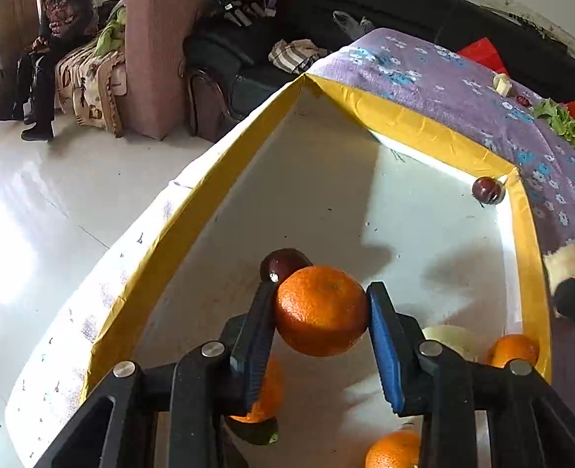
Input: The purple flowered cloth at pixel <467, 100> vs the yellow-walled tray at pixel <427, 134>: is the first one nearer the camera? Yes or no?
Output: no
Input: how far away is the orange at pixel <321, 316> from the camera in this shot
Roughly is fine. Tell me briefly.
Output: It's about 95 millimetres away.
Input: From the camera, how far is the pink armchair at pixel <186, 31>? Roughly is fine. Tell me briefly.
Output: Roughly 990 millimetres from the viewpoint.
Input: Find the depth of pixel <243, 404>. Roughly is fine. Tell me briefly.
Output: I'd say 67 millimetres.
